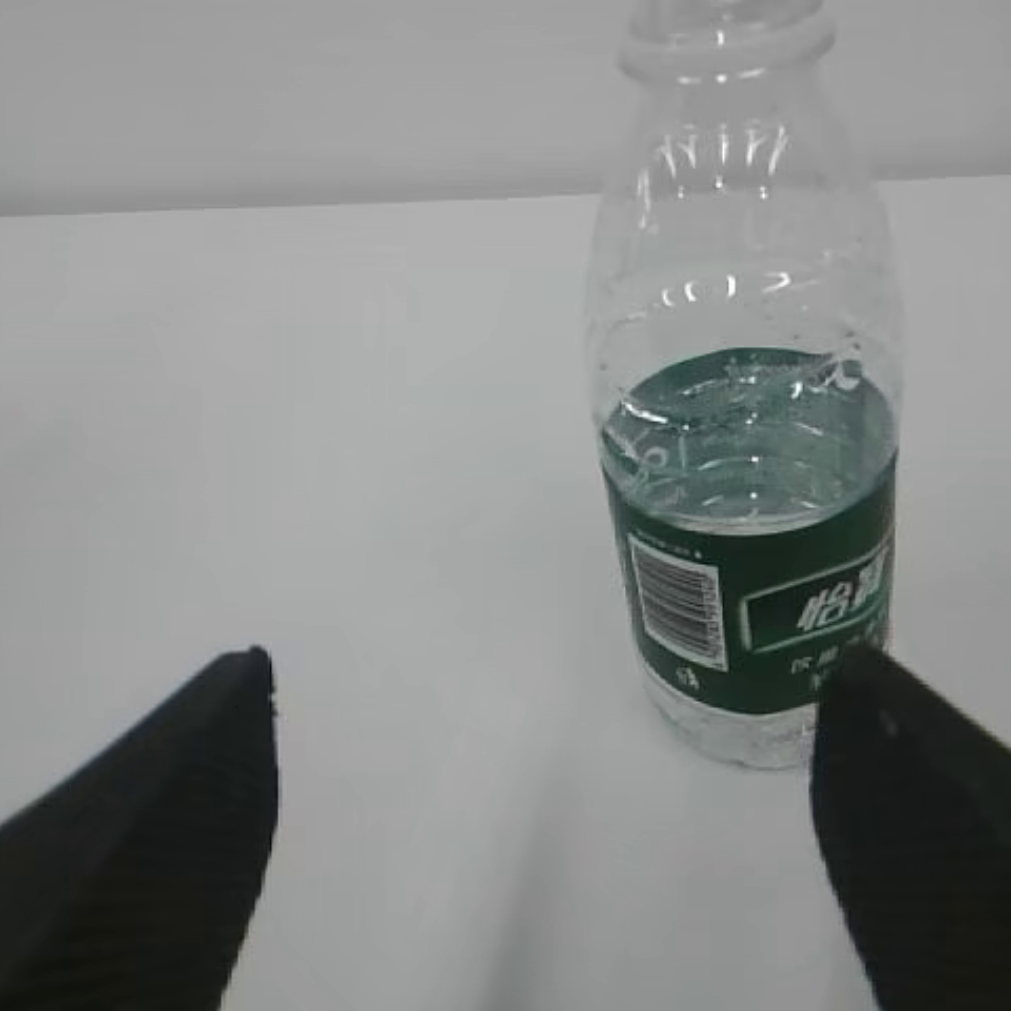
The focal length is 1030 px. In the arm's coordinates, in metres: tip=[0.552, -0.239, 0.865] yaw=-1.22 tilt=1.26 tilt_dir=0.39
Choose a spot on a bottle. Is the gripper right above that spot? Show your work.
Bottle: at (744, 306)
Where the gripper would land: below the picture
Offset right in the picture ≈ 0.035 m
Offset up in the picture ≈ 0.073 m
Picture right, in the arm's axes = (cos(yaw), sin(yaw)) = (cos(-1.22), sin(-1.22)) = (0.344, -0.939)
Picture up, in the arm's axes = (-sin(yaw), cos(yaw)) = (0.939, 0.344)
Move = offset right · picture right + offset up · picture up = 0.035 · (0.344, -0.939) + 0.073 · (0.939, 0.344) = (0.081, -0.008) m
Target = tip + move = (0.552, -0.239) + (0.081, -0.008) = (0.633, -0.247) m
Distance to move = √(0.081² + (-0.008)²) = 0.081 m
Lined up (within 0.02 m)? 0.081 ≥ 0.02, so no
